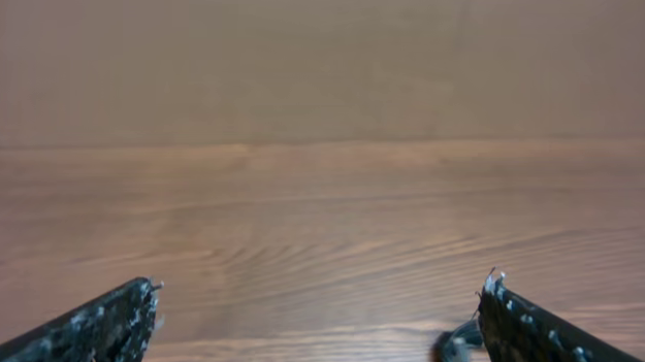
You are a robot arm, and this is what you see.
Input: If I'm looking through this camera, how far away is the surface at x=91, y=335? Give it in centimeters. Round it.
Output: 7 centimeters
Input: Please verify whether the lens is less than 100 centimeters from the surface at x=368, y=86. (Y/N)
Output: Y
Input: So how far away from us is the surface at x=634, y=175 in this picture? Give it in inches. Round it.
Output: 24 inches
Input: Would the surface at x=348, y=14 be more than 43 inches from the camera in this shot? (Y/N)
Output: N
